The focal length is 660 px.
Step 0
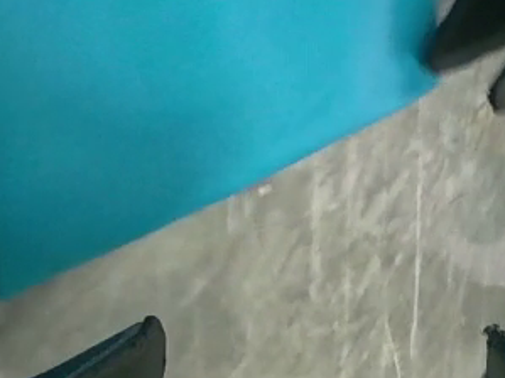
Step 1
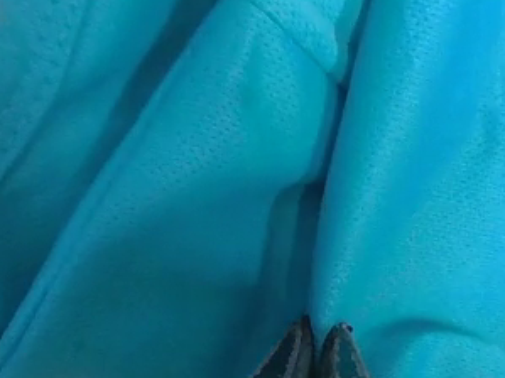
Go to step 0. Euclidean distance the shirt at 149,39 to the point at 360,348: 18.8 centimeters
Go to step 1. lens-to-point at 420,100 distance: 14.4 centimeters
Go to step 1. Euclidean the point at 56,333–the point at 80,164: 3.2 centimeters
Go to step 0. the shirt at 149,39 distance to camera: 19.7 centimeters
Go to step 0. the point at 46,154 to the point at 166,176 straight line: 4.1 centimeters
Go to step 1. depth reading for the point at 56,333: 12.7 centimeters
